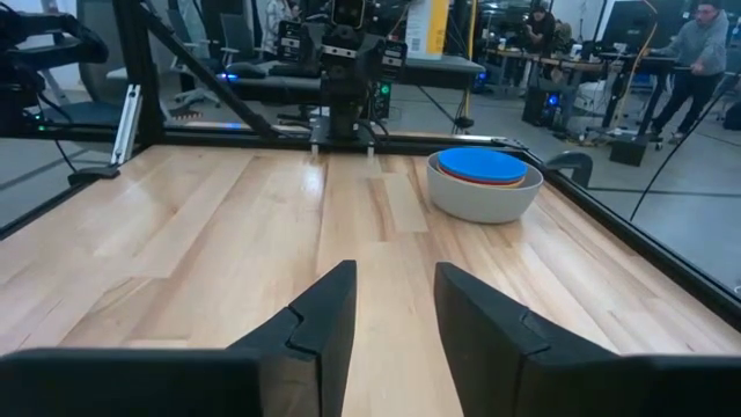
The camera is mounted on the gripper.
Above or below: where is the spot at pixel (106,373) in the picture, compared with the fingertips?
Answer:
below
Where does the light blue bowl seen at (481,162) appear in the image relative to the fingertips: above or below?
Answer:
above
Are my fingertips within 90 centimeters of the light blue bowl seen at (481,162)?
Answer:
yep
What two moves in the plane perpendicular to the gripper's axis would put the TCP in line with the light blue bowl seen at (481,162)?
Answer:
right: 14.6 centimeters, then down: 6.4 centimeters
